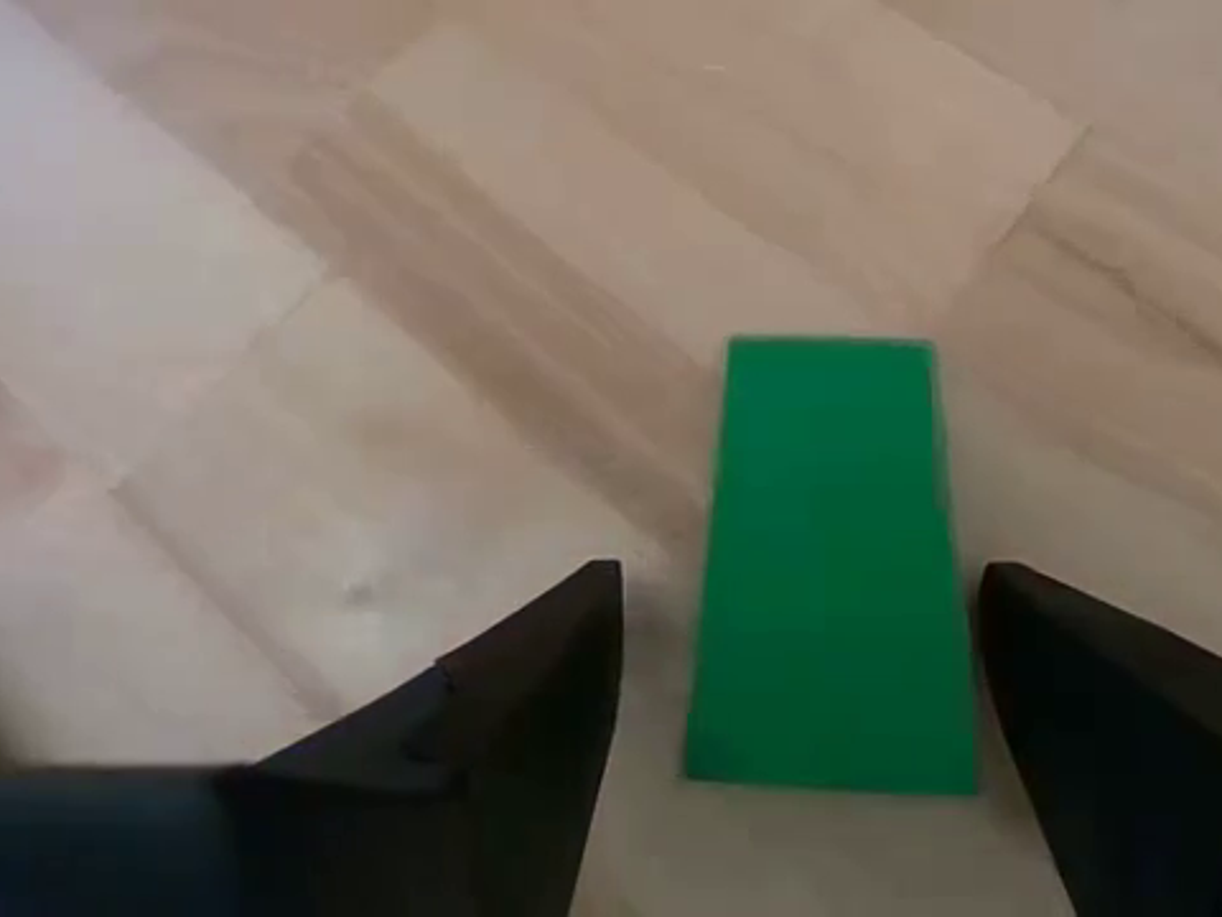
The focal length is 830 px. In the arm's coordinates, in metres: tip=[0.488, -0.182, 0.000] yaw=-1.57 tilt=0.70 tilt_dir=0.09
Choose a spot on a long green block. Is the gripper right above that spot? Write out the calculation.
Long green block: pixel (828, 510)
Going straight down, the gripper lands at: (811, 610)
Gap right in the image ≈ 0.002 m
Gap up in the image ≈ 0.010 m
Image right, in the arm's axes = (cos(yaw), sin(yaw)) = (cos(-1.57), sin(-1.57)) = (0.001, -1.000)
Image up, in the arm's axes = (-sin(yaw), cos(yaw)) = (1.000, 0.001)
Move = gap right × image right + gap up × image up = 0.002 × (0.001, -1.000) + 0.010 × (1.000, 0.001) = (0.010, -0.002) m
New position = tip + move = (0.488, -0.182) + (0.010, -0.002) = (0.498, -0.184) m
Distance to move = √(0.010² + (-0.002)²) = 0.010 m
Lined up (within 0.02 m)? 0.010 < 0.02, so yes
